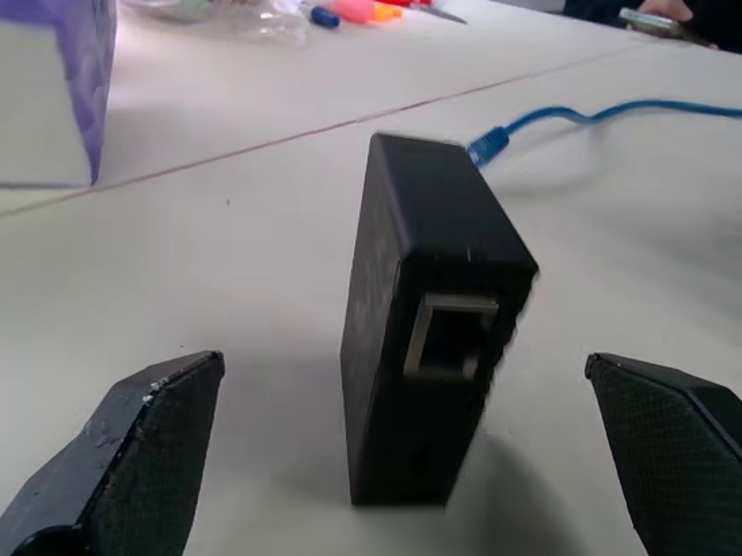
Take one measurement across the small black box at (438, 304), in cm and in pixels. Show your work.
Actual span ≈ 7.1 cm
Endpoints: (409, 503), (462, 148)
Span in pixels = sqrt((462 - 409)^2 + (503 - 148)^2) = 359 px
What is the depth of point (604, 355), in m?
0.100
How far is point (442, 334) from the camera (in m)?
0.080
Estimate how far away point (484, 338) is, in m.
0.080
